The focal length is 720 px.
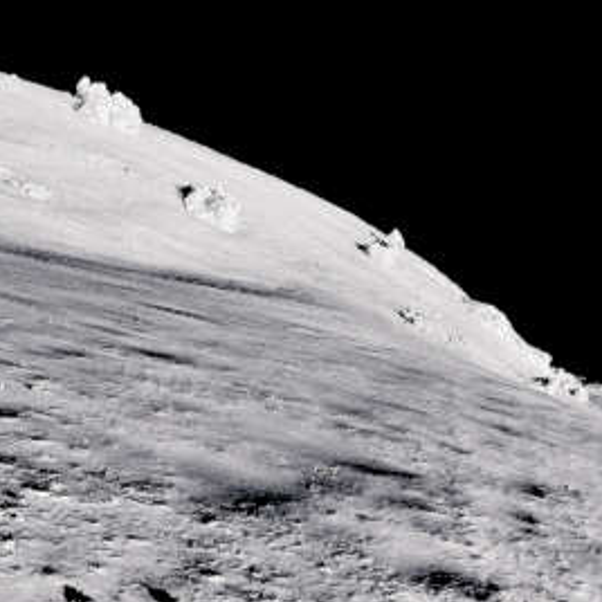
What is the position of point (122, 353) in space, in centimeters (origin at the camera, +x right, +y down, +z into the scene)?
(-172, 55, 714)

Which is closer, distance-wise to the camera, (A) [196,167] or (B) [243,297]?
(B) [243,297]

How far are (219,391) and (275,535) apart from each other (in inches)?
131

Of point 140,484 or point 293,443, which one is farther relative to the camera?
point 293,443

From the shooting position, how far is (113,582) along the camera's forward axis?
2532 mm

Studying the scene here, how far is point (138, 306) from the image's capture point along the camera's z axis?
1208 cm

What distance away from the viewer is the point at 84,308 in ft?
31.9

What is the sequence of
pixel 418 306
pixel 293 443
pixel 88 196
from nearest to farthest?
pixel 293 443 < pixel 88 196 < pixel 418 306

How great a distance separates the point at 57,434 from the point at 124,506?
956 millimetres

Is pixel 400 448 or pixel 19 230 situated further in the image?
pixel 19 230

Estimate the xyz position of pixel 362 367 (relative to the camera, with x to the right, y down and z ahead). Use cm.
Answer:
(117, 128, 1318)

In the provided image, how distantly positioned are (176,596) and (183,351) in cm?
608

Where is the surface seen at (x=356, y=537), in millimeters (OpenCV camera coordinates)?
(301, 1286, 3753)

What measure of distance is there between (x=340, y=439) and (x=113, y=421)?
2255 mm

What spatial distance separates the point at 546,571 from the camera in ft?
14.1

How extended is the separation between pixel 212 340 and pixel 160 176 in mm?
63008

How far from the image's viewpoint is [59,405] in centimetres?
464

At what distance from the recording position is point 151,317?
1101 cm

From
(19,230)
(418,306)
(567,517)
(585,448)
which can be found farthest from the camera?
(418,306)

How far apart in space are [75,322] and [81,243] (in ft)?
118

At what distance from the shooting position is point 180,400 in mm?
5822

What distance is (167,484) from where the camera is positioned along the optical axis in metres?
3.74

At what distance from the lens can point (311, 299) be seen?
46.2 m
